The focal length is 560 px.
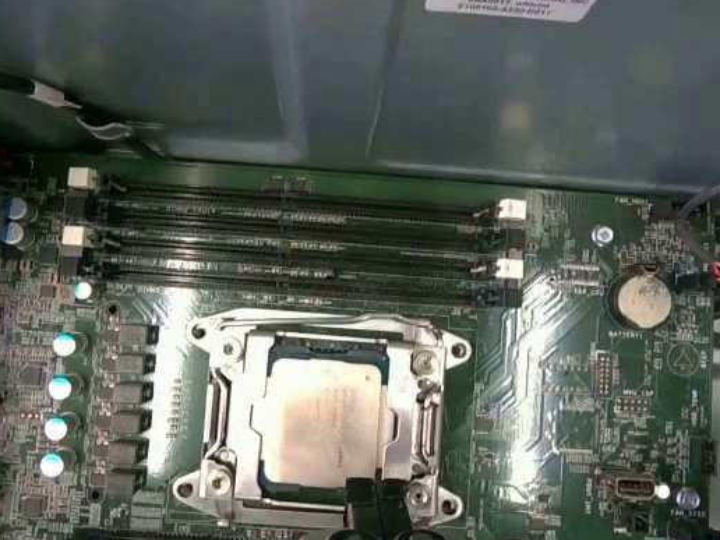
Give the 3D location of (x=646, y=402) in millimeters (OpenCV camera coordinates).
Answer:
(105, 49, 205)

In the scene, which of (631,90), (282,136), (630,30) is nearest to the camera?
(630,30)

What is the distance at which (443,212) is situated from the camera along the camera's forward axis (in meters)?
0.205

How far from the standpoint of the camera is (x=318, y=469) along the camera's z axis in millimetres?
187

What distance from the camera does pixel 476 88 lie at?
0.458ft

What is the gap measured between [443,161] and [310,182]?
0.158 feet

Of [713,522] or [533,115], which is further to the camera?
[713,522]

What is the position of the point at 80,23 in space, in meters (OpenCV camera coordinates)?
(-0.064, -0.056, 0.125)

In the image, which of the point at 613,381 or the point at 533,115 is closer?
the point at 533,115

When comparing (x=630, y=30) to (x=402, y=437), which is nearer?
(x=630, y=30)

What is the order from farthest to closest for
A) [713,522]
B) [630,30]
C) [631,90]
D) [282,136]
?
[713,522], [282,136], [631,90], [630,30]

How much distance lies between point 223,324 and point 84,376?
5.4 centimetres

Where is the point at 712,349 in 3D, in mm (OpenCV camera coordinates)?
(131, 30, 209)

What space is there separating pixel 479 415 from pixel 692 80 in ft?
0.405

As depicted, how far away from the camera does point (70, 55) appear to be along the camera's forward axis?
0.140 meters

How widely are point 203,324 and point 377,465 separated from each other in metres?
0.079

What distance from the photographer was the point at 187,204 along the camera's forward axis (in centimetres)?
20.0

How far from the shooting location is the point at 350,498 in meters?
0.143

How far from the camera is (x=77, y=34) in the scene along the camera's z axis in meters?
0.130

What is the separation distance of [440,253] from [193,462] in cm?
11.6

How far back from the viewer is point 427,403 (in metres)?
0.193

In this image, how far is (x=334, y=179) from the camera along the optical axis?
20.5cm

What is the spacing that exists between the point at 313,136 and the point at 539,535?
0.160 m
